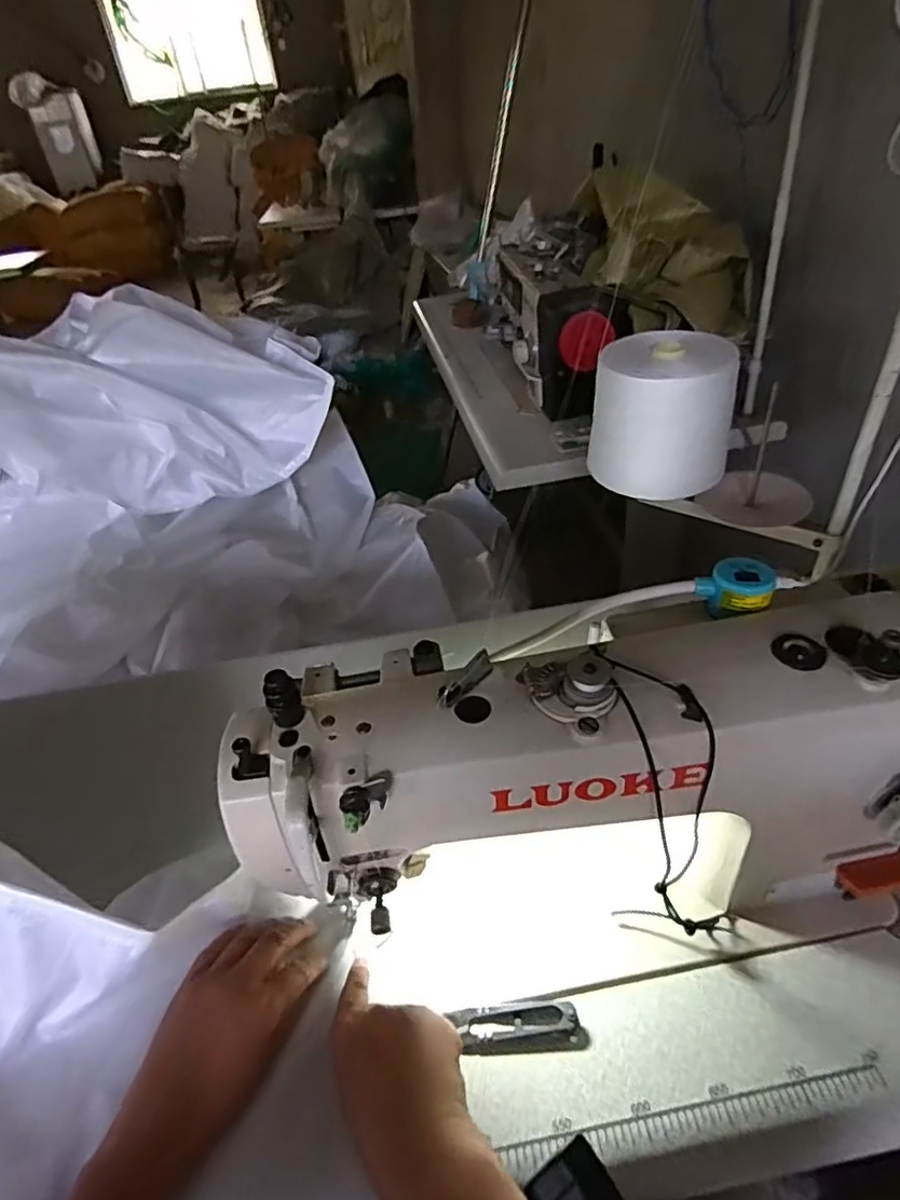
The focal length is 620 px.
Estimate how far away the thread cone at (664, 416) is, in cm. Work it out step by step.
Edge pixels: (663, 331), (663, 501)
Real span ≈ 20.6 cm
Span in the image = 501 − 331 = 170 px
Distance from the camera = focal length × real span / span in the image = 620 × 20.6 / 170 = 75.1 cm
